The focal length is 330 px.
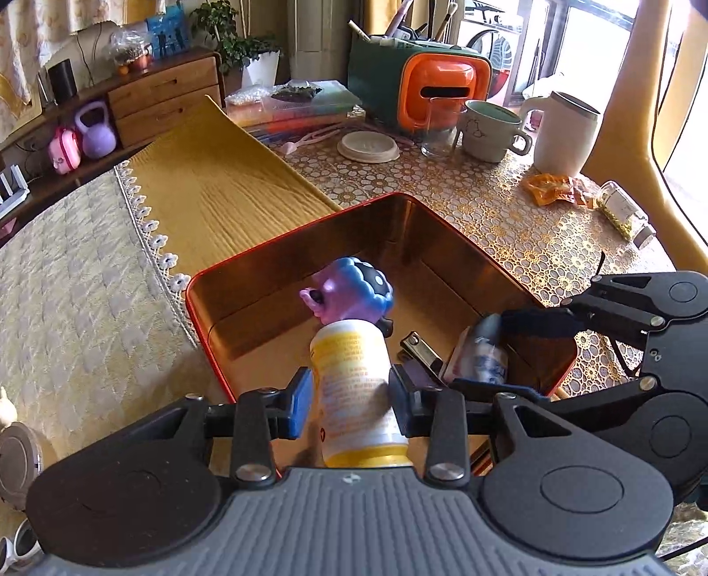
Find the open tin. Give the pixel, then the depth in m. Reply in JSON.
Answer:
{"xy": [390, 231], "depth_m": 0.273}

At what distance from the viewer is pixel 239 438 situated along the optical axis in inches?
2.79

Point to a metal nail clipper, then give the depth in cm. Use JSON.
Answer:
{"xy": [421, 350], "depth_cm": 21.5}

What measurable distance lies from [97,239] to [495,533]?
1.385 ft

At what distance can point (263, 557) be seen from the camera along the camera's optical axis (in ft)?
0.123

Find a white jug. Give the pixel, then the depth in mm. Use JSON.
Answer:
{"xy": [564, 138], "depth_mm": 361}

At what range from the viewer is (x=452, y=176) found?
395mm

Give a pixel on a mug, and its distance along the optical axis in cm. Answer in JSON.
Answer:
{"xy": [491, 129], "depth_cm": 38.1}

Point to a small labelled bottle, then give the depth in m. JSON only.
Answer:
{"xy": [482, 355], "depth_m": 0.186}

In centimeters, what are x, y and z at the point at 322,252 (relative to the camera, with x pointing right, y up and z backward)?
(-2.1, 3.2, -25.0)

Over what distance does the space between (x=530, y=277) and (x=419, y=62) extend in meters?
0.309

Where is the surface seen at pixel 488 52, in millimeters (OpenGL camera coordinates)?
(826, 1457, -1464)

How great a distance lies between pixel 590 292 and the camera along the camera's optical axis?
0.160m

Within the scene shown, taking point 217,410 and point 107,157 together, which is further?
point 107,157

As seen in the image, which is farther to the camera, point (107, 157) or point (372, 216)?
point (107, 157)

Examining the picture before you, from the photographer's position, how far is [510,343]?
8.85 inches

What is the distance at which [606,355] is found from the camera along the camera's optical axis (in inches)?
9.35

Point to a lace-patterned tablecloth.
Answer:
(500,213)

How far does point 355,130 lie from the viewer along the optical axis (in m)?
0.450

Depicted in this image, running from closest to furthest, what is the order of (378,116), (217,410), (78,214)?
(217,410), (78,214), (378,116)

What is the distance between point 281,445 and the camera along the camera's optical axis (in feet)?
0.620

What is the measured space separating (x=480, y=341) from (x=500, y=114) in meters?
0.407

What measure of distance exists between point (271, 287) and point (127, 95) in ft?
4.626
